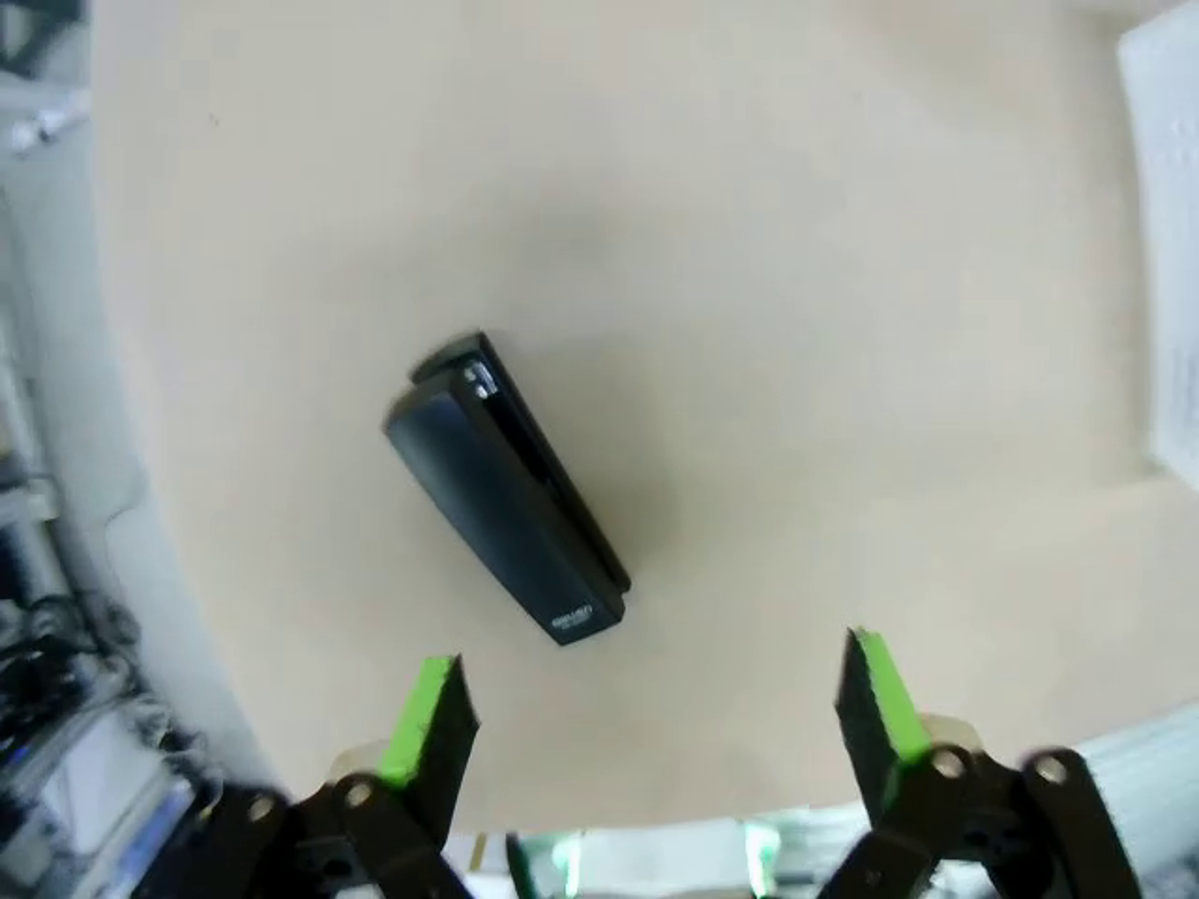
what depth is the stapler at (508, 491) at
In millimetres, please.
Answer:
217 mm, roughly.
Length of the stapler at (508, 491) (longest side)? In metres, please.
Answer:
It comes to about 0.12 m.
